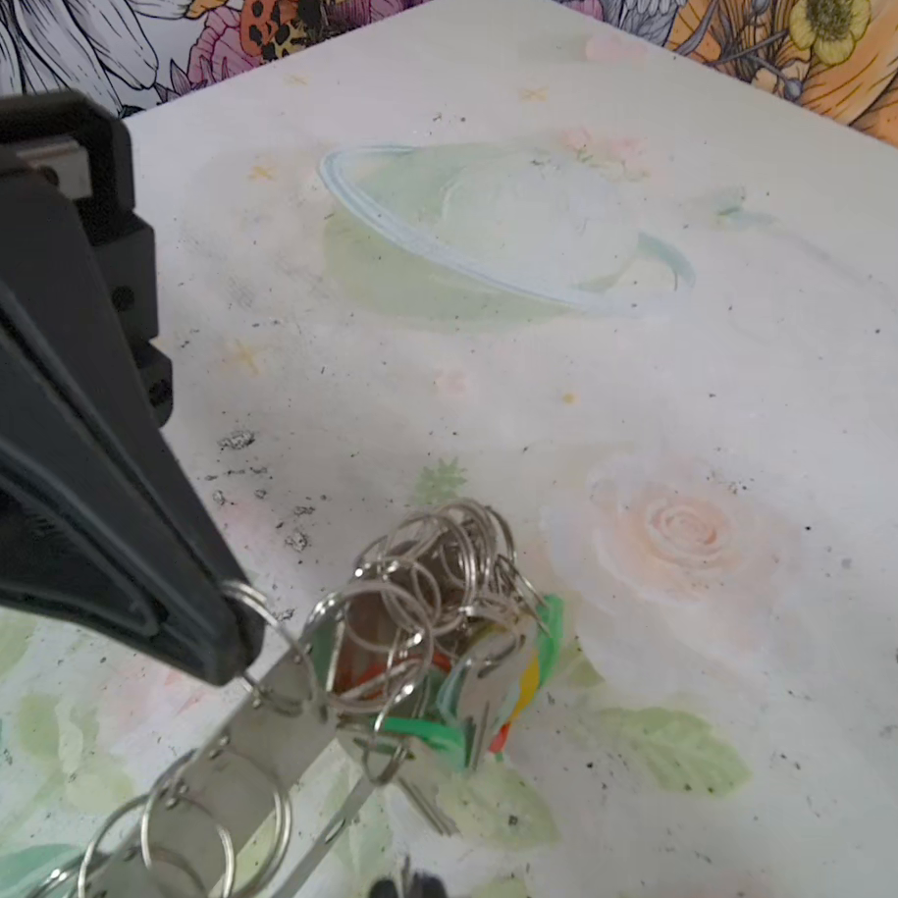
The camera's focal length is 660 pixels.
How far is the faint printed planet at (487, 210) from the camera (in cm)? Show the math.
Real size: about 26.2 cm
Opposite edges: (319, 167), (689, 262)
Size in the image = sqrt((689 - 319)^2 + (262 - 167)^2) = 382 px
Distance = focal length * real size / size in the image = 660 * 26.2 / 382 = 45.3 cm
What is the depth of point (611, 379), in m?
0.339
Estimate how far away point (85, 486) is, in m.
0.096
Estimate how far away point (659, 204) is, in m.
0.420
